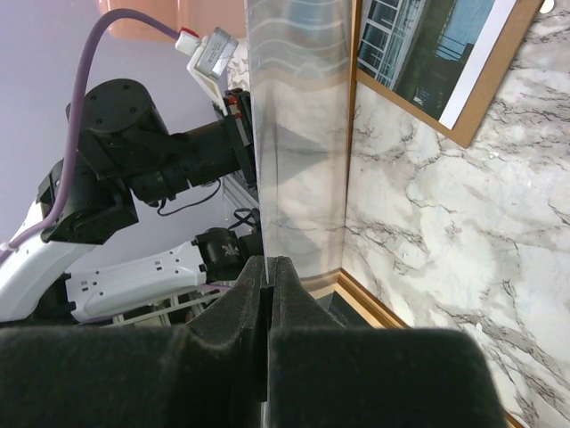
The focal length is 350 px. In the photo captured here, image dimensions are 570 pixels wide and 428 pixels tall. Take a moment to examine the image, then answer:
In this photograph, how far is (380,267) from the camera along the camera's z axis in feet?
1.315

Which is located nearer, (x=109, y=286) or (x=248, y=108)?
(x=248, y=108)

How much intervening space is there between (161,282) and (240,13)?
42.8cm

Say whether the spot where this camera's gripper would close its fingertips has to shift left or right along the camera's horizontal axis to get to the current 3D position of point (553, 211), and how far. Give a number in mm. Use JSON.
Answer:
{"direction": "right", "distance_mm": 182}

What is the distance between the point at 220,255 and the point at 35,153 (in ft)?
1.400

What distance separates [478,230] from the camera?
0.281m

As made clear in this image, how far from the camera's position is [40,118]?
64.1 centimetres

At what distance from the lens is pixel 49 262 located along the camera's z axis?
1.208 feet

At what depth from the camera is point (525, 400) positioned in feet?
0.904

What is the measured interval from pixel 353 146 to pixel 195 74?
0.185 m

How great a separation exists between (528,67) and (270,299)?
237 mm

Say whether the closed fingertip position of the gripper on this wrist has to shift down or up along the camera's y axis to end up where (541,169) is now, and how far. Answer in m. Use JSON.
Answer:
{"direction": "up", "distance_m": 0.050}

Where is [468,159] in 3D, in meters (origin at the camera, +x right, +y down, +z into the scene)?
(0.144, -0.045, 0.275)

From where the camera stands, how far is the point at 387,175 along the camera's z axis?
36.0 cm

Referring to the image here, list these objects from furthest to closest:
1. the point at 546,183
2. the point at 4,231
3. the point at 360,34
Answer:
the point at 4,231, the point at 360,34, the point at 546,183

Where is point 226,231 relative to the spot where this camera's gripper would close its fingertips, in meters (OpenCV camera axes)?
(-0.099, 0.007, 0.456)

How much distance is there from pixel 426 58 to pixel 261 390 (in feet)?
0.970

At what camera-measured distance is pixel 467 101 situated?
0.263 m

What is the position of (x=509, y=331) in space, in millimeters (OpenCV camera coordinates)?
(177, 92, 275)

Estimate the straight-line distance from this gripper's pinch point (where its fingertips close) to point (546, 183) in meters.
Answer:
0.199

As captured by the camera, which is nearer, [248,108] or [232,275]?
[248,108]

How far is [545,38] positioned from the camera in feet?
0.697

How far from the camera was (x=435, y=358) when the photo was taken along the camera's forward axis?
32 mm

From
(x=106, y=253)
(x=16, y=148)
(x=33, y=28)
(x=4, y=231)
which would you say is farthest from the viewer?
(x=106, y=253)

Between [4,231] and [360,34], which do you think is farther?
[4,231]

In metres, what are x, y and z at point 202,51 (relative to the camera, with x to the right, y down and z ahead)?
(-0.076, -0.148, 0.312)

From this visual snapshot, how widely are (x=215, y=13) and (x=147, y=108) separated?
305 mm
